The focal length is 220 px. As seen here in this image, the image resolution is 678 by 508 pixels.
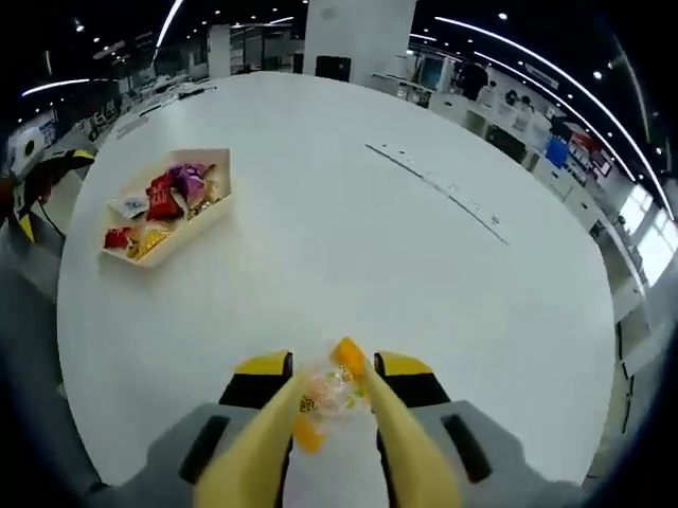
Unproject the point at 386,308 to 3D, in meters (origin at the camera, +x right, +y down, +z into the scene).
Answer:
(0.042, 0.043, 0.180)

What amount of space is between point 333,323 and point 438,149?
45.3 centimetres

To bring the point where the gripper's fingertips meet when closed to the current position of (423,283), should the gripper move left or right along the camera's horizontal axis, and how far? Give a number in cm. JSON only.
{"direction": "right", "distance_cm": 7.2}

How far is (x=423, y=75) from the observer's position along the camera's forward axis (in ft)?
5.289

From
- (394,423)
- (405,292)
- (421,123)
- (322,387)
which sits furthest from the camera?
(421,123)

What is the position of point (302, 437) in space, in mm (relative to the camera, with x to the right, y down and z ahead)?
(-22, 119, 110)

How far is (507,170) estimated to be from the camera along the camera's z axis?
1.519 ft

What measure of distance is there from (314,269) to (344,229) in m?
0.060

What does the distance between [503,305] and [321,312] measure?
0.199 metres

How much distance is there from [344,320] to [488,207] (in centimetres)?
31.4

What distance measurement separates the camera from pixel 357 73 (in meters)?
2.040

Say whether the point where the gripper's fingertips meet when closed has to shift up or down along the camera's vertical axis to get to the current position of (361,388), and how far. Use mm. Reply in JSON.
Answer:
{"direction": "down", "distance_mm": 36}

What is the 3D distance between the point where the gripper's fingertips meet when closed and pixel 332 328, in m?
0.039

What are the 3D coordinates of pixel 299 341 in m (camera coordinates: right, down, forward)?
(-0.027, 0.062, 0.155)

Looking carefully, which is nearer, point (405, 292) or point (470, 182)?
point (405, 292)

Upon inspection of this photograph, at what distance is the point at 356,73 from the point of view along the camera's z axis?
203.5 cm

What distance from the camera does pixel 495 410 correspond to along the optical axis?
0.403 feet

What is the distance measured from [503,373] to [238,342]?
23.6cm

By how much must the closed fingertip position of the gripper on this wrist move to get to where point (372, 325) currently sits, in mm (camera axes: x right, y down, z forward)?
(18, -1, 41)

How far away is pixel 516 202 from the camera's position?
0.347 metres

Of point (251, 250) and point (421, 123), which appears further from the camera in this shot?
point (421, 123)

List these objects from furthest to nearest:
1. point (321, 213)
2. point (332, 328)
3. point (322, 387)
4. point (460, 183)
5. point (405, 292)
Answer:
point (460, 183), point (321, 213), point (405, 292), point (332, 328), point (322, 387)

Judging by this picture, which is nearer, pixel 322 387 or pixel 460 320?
pixel 322 387

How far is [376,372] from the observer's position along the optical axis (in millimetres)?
88

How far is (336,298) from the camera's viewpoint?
180 mm

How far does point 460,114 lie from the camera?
5.054ft

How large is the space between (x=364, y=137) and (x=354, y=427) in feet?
1.483
